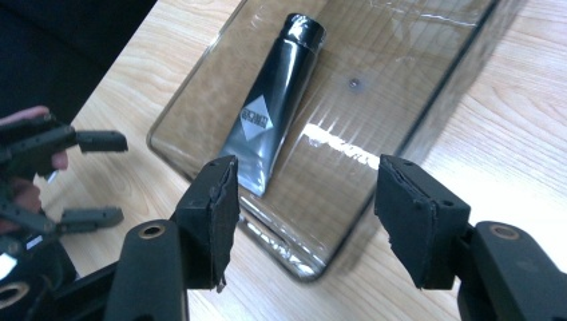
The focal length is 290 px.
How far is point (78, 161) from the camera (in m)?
0.364
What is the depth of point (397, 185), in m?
0.085
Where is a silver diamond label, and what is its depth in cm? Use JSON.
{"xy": [254, 119], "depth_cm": 23.6}
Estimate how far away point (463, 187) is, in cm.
18.4
